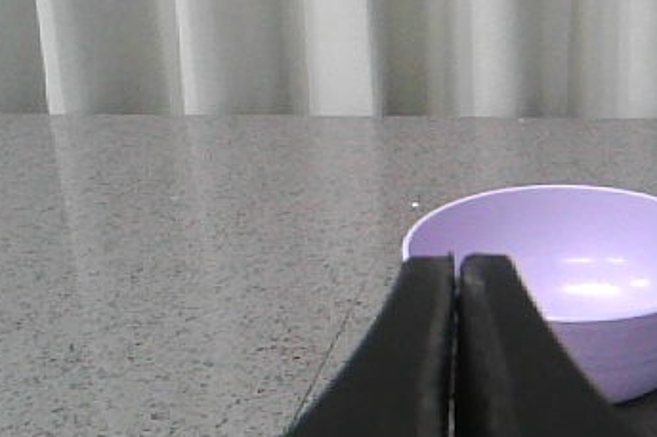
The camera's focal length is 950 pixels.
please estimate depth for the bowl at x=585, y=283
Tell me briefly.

The camera depth at the bowl at x=585, y=283 is 44.1 cm.

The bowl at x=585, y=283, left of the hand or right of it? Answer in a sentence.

Relative to my fingers, the bowl at x=585, y=283 is on my right.

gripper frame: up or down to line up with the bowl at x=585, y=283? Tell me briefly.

Move the gripper down.

